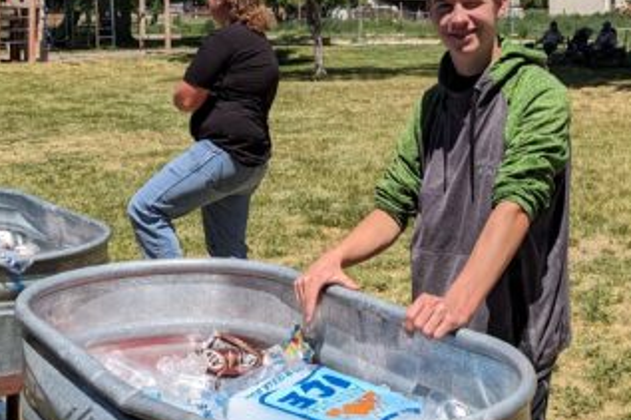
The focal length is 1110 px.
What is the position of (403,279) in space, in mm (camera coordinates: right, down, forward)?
(524, 418, 6735)

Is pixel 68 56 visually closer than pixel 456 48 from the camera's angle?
No

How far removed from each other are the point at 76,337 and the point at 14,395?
76 cm

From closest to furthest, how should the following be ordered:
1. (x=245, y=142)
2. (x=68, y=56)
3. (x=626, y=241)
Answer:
1. (x=245, y=142)
2. (x=626, y=241)
3. (x=68, y=56)

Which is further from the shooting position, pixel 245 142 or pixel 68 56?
pixel 68 56

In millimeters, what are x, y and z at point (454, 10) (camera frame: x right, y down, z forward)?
(303, -434, 2429)

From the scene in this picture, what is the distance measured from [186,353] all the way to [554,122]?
1.00 metres

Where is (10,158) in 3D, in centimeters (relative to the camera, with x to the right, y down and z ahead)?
(-321, -54, 1147)

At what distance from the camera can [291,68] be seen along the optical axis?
26048mm

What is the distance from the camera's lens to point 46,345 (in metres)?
2.18

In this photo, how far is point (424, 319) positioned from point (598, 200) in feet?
24.3

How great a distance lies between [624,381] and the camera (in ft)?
16.9

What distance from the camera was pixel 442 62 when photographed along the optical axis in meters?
2.69

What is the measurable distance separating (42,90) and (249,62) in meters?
15.0

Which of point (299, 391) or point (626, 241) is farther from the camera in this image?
point (626, 241)

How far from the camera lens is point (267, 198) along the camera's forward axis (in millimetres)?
9308

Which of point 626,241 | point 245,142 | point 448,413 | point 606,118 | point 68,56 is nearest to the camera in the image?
point 448,413

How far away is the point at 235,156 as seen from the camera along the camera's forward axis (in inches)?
184

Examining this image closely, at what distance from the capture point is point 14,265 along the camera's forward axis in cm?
303

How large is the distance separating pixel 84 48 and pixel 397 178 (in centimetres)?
2917

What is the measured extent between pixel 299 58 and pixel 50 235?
86.5ft

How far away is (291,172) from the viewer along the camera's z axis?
35.0 ft

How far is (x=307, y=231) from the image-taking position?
7984mm
